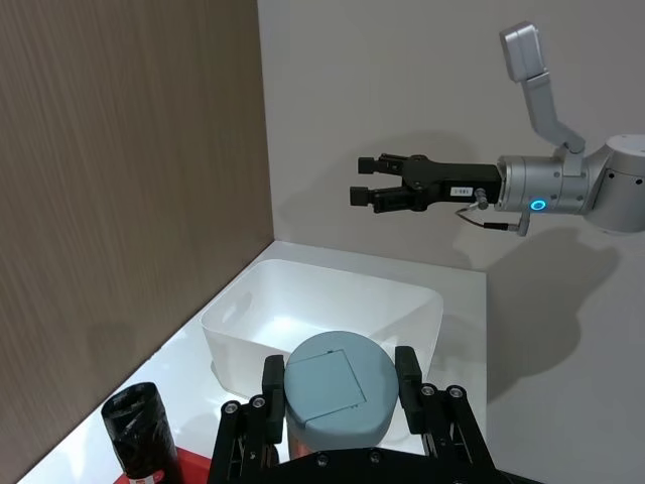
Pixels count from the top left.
Which is the more faraway one, the surface at (97, 132) or the surface at (131, 422)? Answer: surface at (97, 132)
What's the z-distance of the surface at (67, 105) from the camera in centimetres? Just the number. Answer: 44.2
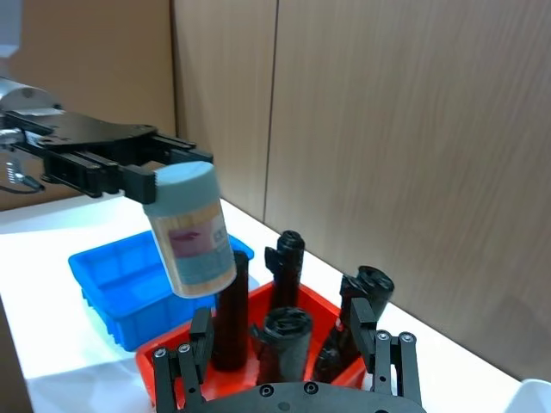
Which is the more faraway one, the surface at (414, 345) or the surface at (209, 373)? Answer: surface at (209, 373)
What's the z-distance of the surface at (59, 327) from the camera in centimetres? Just the number. Answer: 48.7
